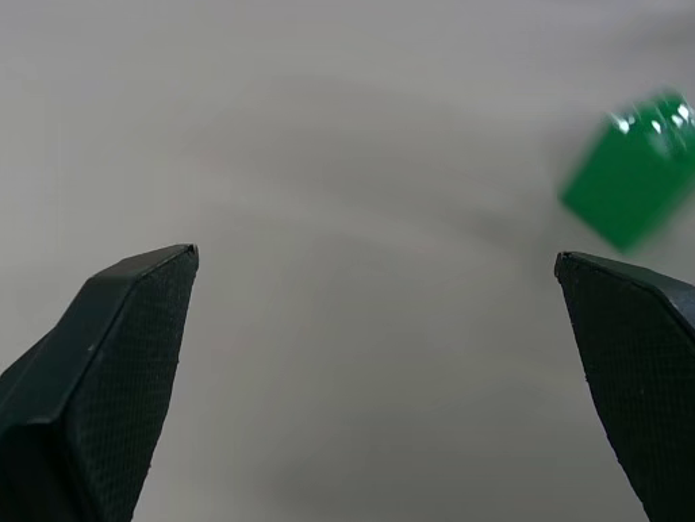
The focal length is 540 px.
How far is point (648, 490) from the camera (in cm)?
7.1
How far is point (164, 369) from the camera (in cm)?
8.2
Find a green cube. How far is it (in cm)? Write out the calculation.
Pixel: (645, 171)
Opposite edges: (586, 222), (694, 111)
Apparent span = √((694 - 586)² + (222 - 111)²) = 155 px
Real span ≈ 5.0 cm
Distance = focal length × real span / apparent span = 540 × 5.0 / 155 = 17.4 cm
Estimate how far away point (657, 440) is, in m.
0.07
